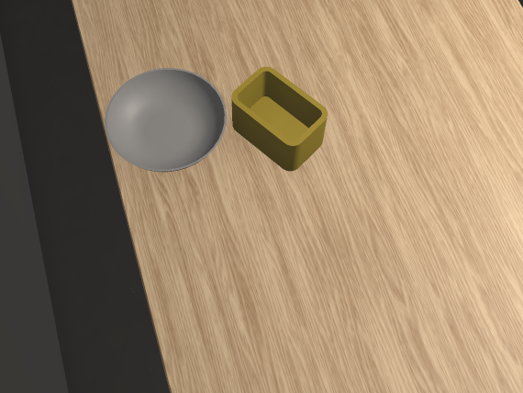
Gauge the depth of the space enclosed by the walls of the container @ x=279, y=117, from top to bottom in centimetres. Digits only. 6.4
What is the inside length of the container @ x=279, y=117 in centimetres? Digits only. 10.9
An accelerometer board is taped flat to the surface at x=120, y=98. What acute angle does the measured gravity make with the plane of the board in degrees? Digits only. 32
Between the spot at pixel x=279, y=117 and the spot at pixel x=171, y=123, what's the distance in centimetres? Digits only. 16.0
